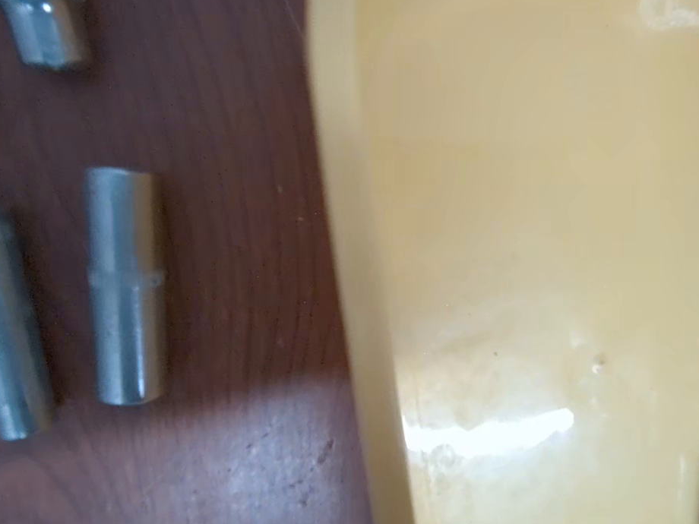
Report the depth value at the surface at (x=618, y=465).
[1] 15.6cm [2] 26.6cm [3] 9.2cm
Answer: 1
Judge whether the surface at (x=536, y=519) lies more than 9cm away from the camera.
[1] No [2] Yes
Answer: 2
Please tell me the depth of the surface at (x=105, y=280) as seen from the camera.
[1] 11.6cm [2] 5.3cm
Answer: 1
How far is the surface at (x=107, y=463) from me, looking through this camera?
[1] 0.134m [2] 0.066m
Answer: 1
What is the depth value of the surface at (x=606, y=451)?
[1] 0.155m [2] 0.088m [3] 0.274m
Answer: 1
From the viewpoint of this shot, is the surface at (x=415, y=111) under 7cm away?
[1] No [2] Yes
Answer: 1
